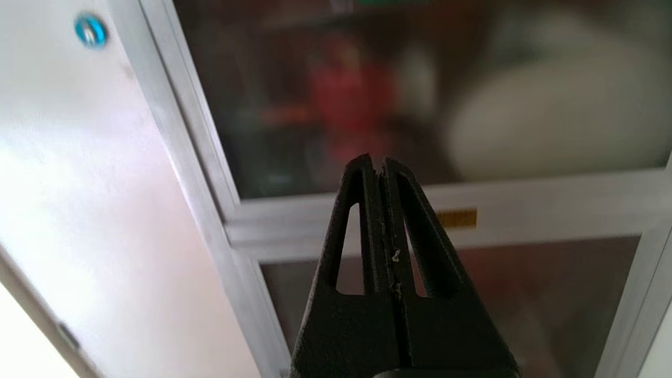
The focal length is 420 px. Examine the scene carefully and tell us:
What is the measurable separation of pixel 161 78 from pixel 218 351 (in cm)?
89.6

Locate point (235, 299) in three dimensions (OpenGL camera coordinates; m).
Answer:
(-0.168, -0.183, -0.716)

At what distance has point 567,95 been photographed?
0.483 metres

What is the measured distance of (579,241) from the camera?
60.1cm

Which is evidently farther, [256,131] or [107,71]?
[107,71]

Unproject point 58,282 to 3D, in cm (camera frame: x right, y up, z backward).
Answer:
(-68.6, -22.9, -106.1)

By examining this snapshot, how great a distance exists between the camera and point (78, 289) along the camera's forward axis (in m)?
1.072

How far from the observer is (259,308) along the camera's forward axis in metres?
0.726

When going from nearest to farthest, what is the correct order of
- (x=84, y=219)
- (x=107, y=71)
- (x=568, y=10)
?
(x=568, y=10) < (x=107, y=71) < (x=84, y=219)

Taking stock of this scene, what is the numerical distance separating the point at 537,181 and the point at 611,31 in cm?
19.1

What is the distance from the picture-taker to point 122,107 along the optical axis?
0.774 metres

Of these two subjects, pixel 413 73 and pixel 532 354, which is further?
pixel 532 354

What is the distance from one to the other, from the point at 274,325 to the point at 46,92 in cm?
58.4

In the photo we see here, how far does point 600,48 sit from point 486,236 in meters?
0.273

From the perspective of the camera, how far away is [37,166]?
0.864 meters

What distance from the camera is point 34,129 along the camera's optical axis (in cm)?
81.5

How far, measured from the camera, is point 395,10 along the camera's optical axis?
0.440m

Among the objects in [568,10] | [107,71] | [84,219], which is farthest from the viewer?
[84,219]

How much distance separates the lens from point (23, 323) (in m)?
1.117

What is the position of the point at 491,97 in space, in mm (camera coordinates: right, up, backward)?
(180, 106, -490)

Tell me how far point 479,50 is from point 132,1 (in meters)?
0.376

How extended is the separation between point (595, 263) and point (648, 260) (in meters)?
0.074

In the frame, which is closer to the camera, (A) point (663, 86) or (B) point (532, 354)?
(A) point (663, 86)
